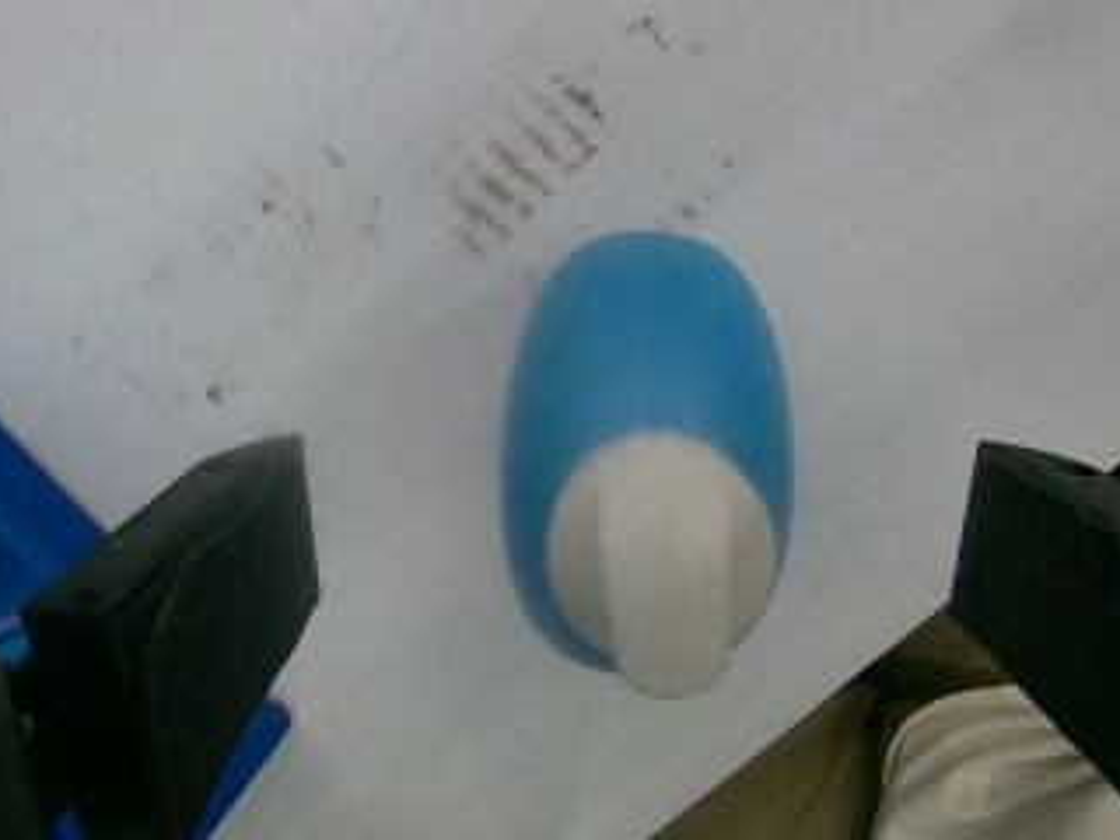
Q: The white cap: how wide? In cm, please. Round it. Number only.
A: 3
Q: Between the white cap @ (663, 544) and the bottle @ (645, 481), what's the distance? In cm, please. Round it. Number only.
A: 1
